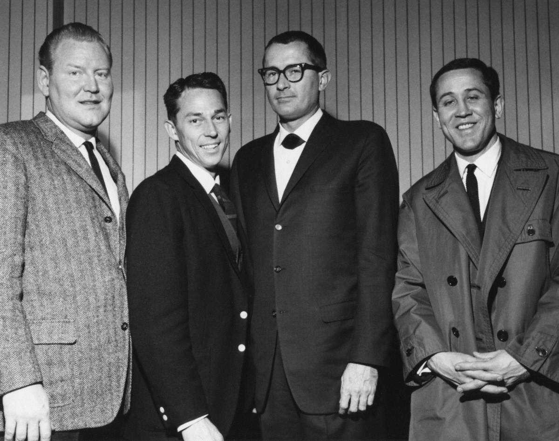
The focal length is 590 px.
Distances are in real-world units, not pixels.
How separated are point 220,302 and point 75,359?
59cm

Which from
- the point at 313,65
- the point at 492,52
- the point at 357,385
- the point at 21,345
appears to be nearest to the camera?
the point at 21,345

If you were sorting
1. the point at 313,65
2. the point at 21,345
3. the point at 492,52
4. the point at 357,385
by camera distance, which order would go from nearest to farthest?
the point at 21,345 < the point at 357,385 < the point at 313,65 < the point at 492,52

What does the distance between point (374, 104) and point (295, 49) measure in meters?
1.24

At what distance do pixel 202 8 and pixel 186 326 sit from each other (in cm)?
257

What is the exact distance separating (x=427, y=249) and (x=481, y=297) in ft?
1.06

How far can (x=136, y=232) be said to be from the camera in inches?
91.3

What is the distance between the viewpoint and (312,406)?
2.54m

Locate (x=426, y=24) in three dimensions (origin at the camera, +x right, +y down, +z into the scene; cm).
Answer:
(100, -134, 406)

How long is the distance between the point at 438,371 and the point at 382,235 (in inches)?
24.1

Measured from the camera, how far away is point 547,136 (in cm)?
402

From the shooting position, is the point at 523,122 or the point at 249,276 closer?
the point at 249,276

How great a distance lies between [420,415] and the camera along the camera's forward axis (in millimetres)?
2529

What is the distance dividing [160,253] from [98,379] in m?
0.53

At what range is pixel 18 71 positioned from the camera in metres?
3.93

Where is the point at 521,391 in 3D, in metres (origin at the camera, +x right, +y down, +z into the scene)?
(0.96, 0.68, 2.36)

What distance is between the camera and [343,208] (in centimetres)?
267

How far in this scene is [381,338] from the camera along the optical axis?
2.49m

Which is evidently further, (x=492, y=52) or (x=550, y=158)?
(x=492, y=52)

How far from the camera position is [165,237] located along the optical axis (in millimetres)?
2311

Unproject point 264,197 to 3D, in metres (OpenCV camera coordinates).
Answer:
(-0.07, -0.11, 2.78)

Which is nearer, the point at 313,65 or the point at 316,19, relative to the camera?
the point at 313,65

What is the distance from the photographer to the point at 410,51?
4.05 meters
